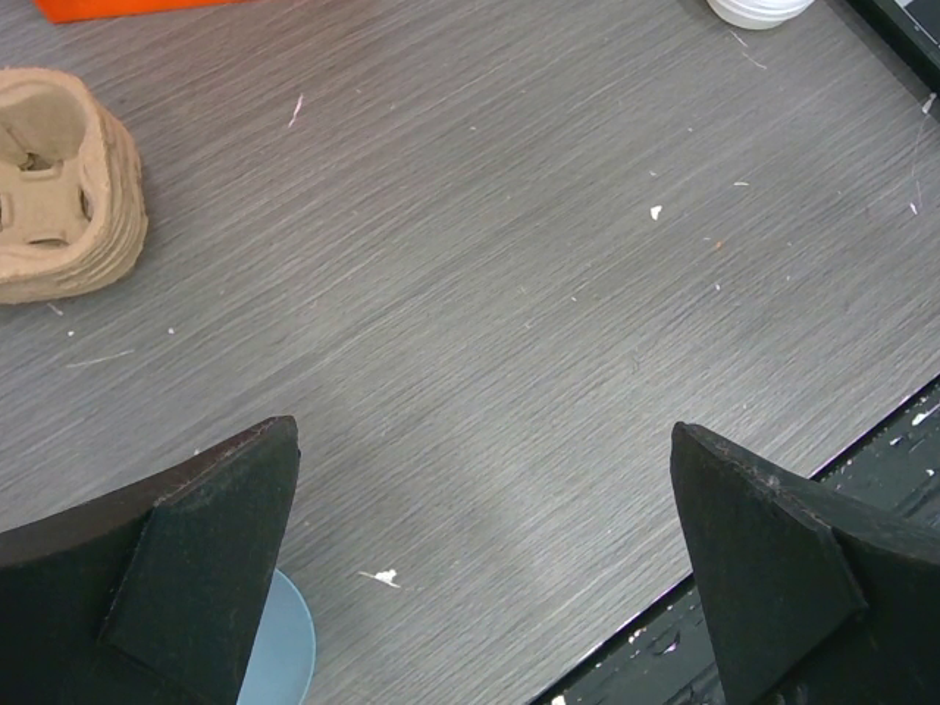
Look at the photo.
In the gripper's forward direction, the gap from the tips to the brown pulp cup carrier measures 20.3 cm.
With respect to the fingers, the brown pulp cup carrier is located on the left.
